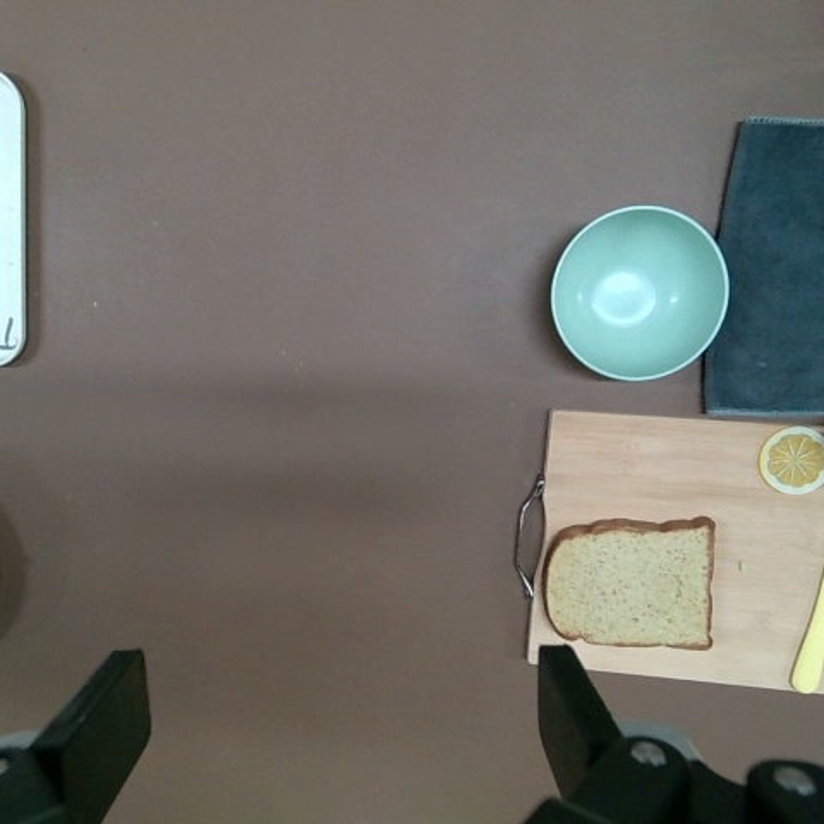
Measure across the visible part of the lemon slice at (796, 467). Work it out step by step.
Real span ≈ 5.7 cm
Opposite edges: (796, 426), (796, 493)
Apparent span = 493 - 426 = 67 px
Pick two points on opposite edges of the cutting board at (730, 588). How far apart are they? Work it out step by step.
Real span ≈ 23.6 cm
Opposite edges: (721, 681), (748, 422)
Apparent span = √((748 - 721)² + (681 - 422)²) = 260 px
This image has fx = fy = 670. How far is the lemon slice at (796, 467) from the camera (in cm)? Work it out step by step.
Distance from the camera = focal length · real span / apparent span = 670 · 5.7 / 67 = 57.0 cm
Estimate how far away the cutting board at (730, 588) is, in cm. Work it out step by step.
Distance from the camera = focal length · real span / apparent span = 670 · 23.6 / 260 = 60.8 cm
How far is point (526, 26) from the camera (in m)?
0.536
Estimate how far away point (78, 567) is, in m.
0.656
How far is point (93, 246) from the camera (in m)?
0.605
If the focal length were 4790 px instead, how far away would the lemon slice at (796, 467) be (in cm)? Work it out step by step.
Distance from the camera = focal length · real span / apparent span = 4790 · 5.7 / 67 = 407.5 cm
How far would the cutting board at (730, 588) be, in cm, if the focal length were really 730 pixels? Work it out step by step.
Distance from the camera = focal length · real span / apparent span = 730 · 23.6 / 260 = 66.3 cm
